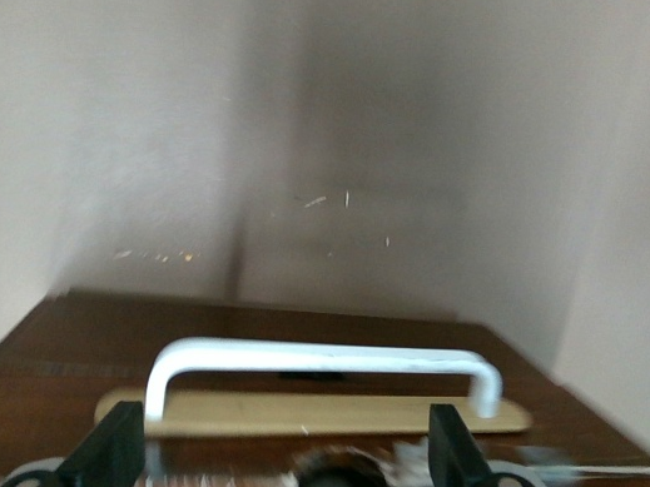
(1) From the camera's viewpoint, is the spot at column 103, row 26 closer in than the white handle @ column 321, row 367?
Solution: No
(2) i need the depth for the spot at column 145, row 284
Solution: Around 0.353 metres.
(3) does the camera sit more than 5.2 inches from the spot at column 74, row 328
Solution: Yes
